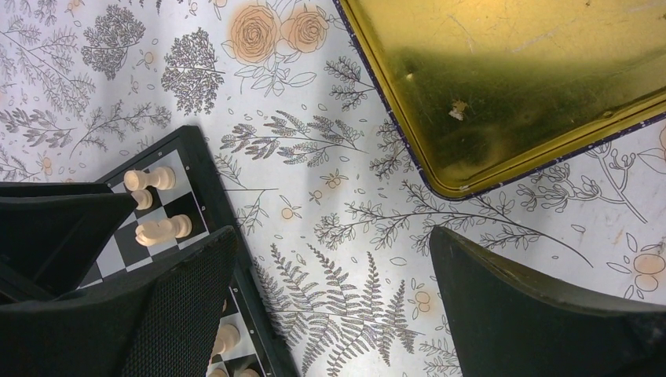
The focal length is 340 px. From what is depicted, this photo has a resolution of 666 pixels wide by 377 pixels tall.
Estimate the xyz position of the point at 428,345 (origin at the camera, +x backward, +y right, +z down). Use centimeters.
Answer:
(-21.6, 5.9, 9.8)

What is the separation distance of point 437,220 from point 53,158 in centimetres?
35.6

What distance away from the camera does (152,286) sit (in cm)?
8.2

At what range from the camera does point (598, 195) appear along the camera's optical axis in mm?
176

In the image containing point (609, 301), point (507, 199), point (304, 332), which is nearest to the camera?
point (609, 301)

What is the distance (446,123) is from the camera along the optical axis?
0.640ft

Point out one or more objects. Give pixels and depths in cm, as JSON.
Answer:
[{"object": "gold tin", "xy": [511, 86], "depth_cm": 18.1}]

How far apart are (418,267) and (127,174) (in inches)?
7.90

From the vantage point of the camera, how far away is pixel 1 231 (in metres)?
0.171

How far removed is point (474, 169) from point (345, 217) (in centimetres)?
8.5

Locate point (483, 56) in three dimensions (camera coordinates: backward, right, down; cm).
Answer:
(-18.4, 8.0, -7.5)

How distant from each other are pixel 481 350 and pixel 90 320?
98mm

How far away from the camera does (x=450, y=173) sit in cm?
19.7

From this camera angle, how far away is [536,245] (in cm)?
18.8

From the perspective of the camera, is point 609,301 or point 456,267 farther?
point 456,267

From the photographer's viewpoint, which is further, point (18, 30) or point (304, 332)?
point (18, 30)

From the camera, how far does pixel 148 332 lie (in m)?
0.079

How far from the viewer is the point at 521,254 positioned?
0.629 feet
